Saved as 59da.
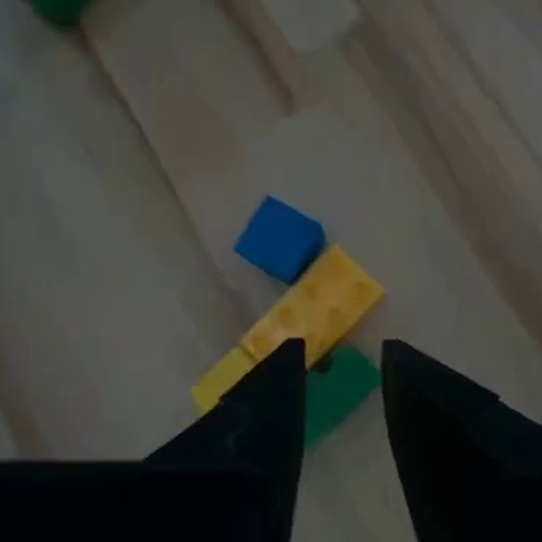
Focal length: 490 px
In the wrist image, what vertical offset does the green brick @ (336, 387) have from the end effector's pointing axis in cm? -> down 6.1 cm
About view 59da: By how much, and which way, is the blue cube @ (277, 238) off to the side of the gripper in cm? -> left 2.2 cm
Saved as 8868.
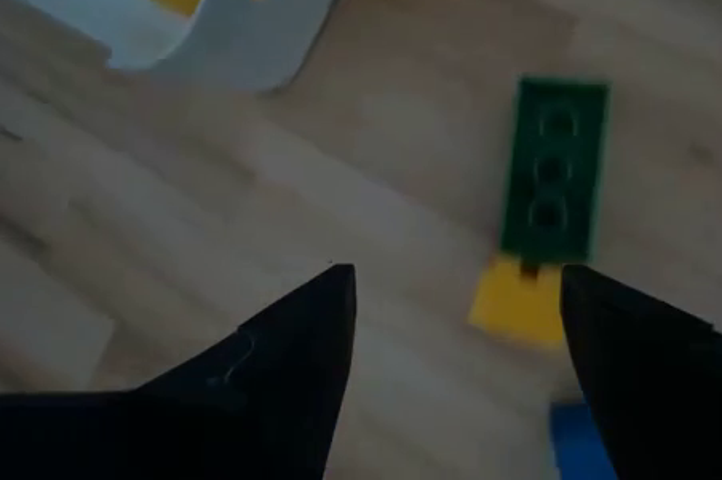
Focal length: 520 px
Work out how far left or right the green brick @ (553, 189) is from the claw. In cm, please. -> right 3.8 cm
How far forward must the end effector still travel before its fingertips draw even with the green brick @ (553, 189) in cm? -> about 7.5 cm
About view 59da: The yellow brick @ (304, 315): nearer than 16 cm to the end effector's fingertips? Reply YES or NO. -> YES
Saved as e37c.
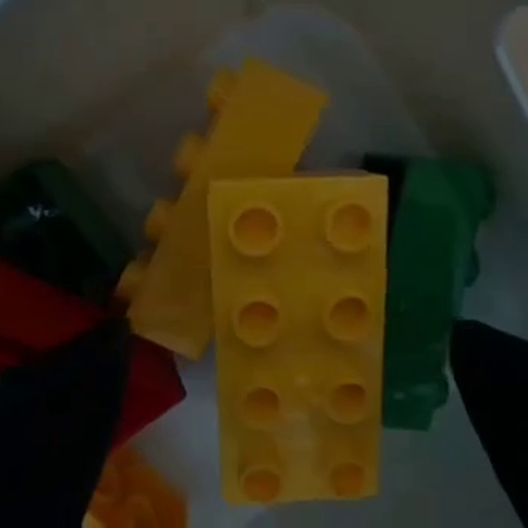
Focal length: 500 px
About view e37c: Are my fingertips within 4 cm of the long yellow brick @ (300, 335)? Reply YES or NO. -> YES
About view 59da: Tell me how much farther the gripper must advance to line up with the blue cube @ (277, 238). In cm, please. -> about 11.4 cm
